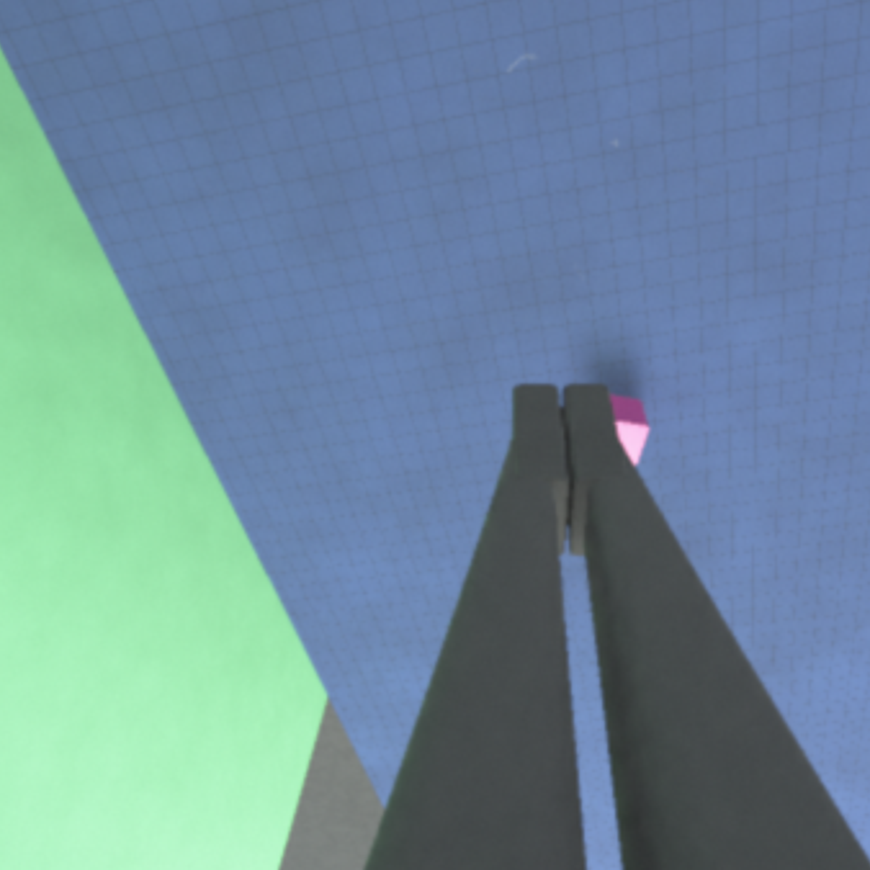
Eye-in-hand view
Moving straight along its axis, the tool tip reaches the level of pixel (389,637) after 7.0 inches.
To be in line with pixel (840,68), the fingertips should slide 4.9 inches right.
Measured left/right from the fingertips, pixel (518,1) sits 0.3 inches left.
